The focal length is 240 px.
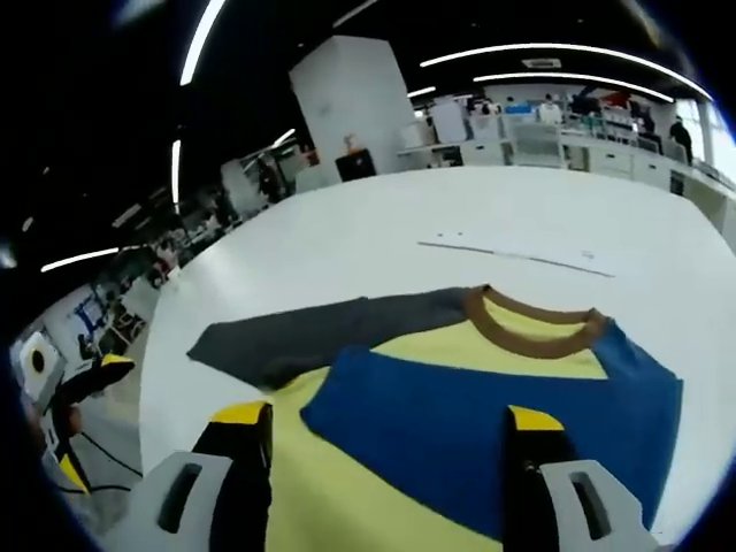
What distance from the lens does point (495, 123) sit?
1.573 m

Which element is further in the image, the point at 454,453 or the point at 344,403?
the point at 344,403

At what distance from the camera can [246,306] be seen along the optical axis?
0.396 m

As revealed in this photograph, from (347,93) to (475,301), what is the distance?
2931mm

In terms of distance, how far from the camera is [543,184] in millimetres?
466

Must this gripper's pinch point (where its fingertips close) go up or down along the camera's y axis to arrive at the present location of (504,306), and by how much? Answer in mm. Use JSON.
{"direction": "up", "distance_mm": 46}

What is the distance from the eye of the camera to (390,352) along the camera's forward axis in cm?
21.7

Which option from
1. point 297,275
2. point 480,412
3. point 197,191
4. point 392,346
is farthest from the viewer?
point 197,191

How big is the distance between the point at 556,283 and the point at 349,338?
23.4cm

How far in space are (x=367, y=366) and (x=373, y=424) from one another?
0.192 feet

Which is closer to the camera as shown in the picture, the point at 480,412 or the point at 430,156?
the point at 480,412

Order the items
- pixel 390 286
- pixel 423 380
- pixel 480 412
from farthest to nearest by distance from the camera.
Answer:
pixel 390 286
pixel 423 380
pixel 480 412

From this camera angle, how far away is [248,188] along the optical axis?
459.2 centimetres

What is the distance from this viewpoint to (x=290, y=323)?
305 millimetres

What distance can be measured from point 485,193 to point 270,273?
0.511 meters

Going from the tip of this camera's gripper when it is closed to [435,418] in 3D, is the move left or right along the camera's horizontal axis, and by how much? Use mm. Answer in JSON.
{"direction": "right", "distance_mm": 25}

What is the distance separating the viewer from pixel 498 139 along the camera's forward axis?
1.614m

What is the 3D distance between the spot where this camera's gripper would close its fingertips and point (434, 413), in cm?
4.6

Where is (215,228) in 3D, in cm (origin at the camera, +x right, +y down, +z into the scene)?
(-356.8, -146.7, 419.9)

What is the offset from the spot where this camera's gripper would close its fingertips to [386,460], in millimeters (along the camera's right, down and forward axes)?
(-8, 54, 9)

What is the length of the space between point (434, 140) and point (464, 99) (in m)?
2.749

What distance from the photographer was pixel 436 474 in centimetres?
11.9

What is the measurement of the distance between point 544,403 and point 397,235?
36.3 cm

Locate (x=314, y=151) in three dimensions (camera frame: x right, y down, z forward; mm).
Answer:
(-956, -2057, 2916)

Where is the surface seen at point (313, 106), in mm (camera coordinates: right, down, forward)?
(-882, -2442, 2334)

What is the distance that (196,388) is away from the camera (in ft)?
0.835

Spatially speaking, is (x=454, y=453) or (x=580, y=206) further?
(x=580, y=206)
